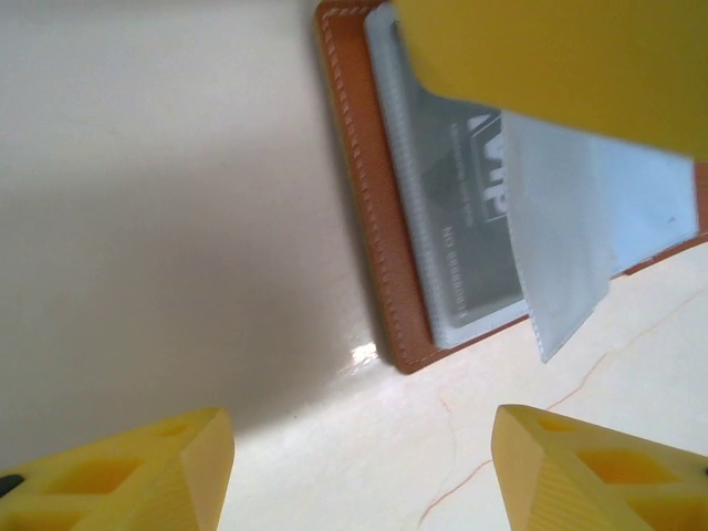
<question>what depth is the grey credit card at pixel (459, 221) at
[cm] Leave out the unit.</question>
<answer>12.9</answer>
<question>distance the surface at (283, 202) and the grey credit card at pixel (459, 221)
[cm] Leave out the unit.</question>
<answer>5.2</answer>
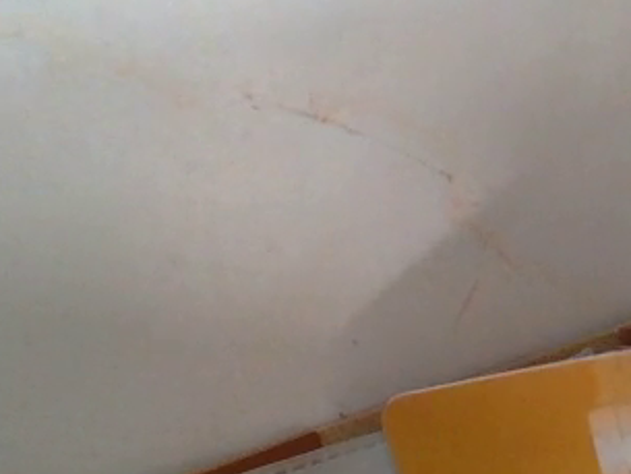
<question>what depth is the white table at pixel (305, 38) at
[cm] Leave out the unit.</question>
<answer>9.3</answer>
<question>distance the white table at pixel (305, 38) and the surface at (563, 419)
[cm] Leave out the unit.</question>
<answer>5.0</answer>
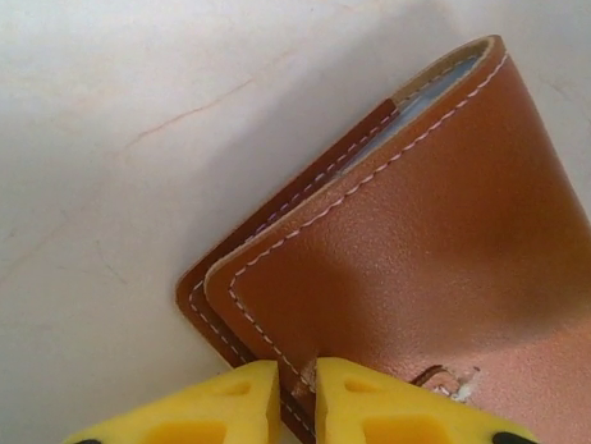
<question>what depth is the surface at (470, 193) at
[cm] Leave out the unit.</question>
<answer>9.1</answer>
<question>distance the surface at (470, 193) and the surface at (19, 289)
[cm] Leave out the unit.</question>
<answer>7.7</answer>
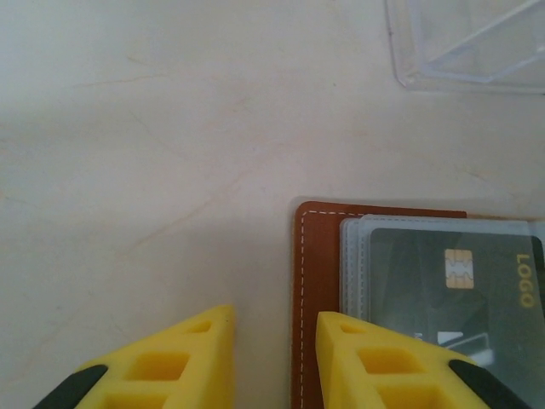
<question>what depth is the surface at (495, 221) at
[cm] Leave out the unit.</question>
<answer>11.4</answer>
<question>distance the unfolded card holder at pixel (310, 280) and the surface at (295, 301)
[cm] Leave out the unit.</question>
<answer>0.7</answer>
